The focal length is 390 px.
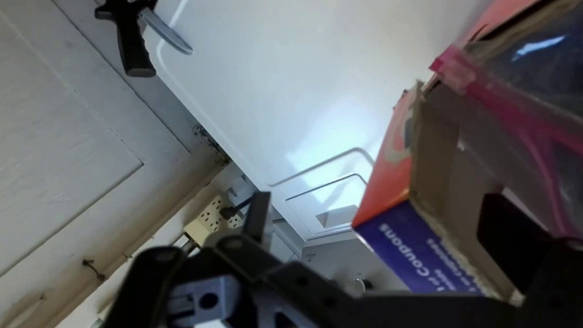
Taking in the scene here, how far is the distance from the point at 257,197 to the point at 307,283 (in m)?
0.063

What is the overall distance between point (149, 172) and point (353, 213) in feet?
1.614

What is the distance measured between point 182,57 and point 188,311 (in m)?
0.629

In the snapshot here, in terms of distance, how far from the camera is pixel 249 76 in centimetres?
60.9

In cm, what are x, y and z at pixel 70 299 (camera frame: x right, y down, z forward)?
(-41.6, 25.5, 74.0)

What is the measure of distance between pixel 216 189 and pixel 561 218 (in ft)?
2.558

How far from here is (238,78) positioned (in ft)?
2.058

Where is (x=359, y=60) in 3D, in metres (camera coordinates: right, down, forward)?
(0.084, -0.127, 0.475)

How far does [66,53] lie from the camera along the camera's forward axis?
0.878m

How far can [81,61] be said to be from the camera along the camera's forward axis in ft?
2.923

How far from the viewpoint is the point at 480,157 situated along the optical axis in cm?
20.6

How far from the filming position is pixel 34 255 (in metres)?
0.737

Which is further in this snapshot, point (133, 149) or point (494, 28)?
point (133, 149)

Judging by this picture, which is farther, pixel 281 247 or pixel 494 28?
pixel 281 247

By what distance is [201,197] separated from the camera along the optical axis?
88.1 cm

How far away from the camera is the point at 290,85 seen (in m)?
0.570

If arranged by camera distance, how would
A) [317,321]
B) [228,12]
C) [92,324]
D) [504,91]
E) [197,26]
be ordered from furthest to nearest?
[92,324]
[197,26]
[228,12]
[504,91]
[317,321]

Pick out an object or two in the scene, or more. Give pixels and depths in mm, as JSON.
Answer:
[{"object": "bag", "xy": [582, 78], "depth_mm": 150}]
